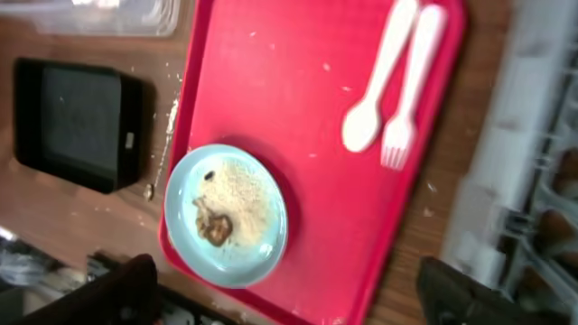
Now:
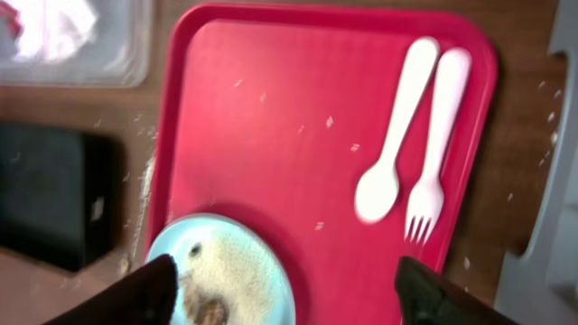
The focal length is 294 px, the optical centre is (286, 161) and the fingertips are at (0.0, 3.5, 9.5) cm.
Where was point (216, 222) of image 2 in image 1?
[227, 151]
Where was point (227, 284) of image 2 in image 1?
[233, 203]
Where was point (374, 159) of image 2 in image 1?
[361, 99]
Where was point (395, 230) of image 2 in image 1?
[373, 159]
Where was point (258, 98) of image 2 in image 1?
[269, 47]
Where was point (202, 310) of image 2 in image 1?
[212, 223]
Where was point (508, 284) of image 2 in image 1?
[461, 203]
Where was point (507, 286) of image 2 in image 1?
[459, 205]
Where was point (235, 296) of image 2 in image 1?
[239, 212]
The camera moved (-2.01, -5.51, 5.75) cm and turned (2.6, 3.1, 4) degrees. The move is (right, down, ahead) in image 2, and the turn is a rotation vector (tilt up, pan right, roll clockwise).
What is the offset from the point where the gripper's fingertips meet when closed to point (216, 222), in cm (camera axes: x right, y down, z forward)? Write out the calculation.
Same point in image 1: (227, 151)
Lens distortion: small
Corrected for the turn = (227, 151) rotated by (-2.6, -3.1, -4) degrees = (210, 169)
Disparity in y = 169 - 222 = -53 px
Pixels from centre = 169 - 161 = 8 px
Depth = (focal length × move down - pixels from centre × move ahead) / disparity = (294 × (-5.51) - 8 × 5.75) / (-53) = (-1619.94 - 46) / (-53) = -1665.94 / (-53) = 31.4 cm
Right of the camera = (x - centre x) × depth / focal length = (216 - 286) × 31.4 / 294 = -7.5 cm
Down from the camera = (y - centre y) × depth / focal length = (222 - 161) × 31.4 / 294 = 6.5 cm
Offset = (right, down, depth) - fingertips = (-7.5, 6.5, 31.4) - (0.0, 3.5, 9.5) = (-7.5, 3.0, 21.9) cm
Between the fingers? no
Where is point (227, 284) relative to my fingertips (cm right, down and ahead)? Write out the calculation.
Same point in image 1: (233, 203)
Lens distortion: small
Corrected for the turn = (233, 203) rotated by (-2.6, -3.1, -4) degrees = (220, 221)
Disparity in y = 221 - 284 = -63 px
Pixels from centre = 221 - 161 = 60 px
Depth = (focal length × move down - pixels from centre × move ahead) / disparity = (294 × (-5.51) - 60 × 5.75) / (-63) = (-1619.94 - 345) / (-63) = -1964.94 / (-63) = 31.2 cm
Right of the camera = (x - centre x) × depth / focal length = (227 - 286) × 31.2 / 294 = -6.3 cm
Down from the camera = (y - centre y) × depth / focal length = (284 - 161) × 31.2 / 294 = 13.1 cm
Offset = (right, down, depth) - fingertips = (-6.3, 13.1, 31.2) - (0.0, 3.5, 9.5) = (-6.3, 9.6, 21.7) cm
Between the fingers? no
